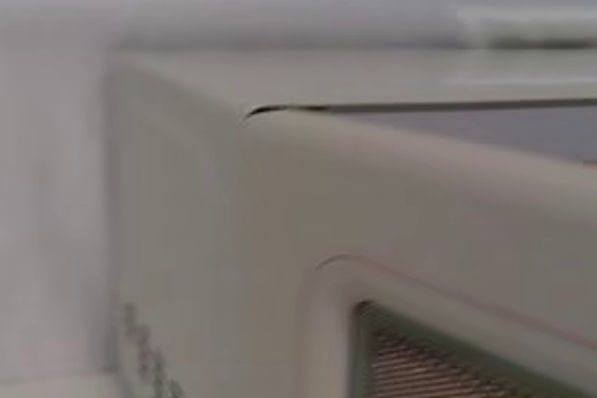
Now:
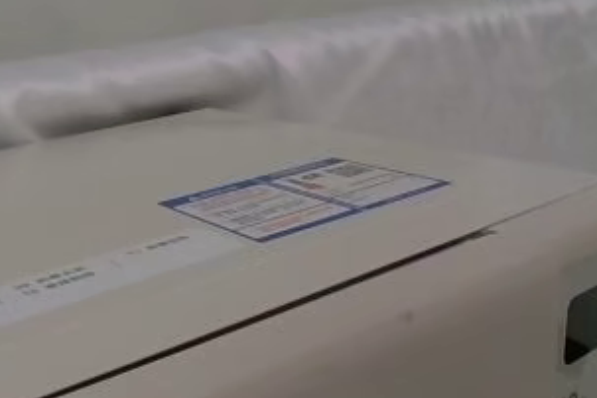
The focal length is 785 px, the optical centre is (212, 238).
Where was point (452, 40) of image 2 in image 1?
out of view
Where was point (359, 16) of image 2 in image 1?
out of view
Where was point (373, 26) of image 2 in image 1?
out of view
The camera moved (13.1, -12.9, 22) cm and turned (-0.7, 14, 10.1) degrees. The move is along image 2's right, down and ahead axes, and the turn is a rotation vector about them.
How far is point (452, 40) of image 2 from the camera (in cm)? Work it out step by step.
Match in image 1: out of view, so can't triangulate
Depth ≈ 62.8 cm
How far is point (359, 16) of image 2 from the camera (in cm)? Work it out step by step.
Match in image 1: out of view, so can't triangulate
Depth ≈ 59.3 cm
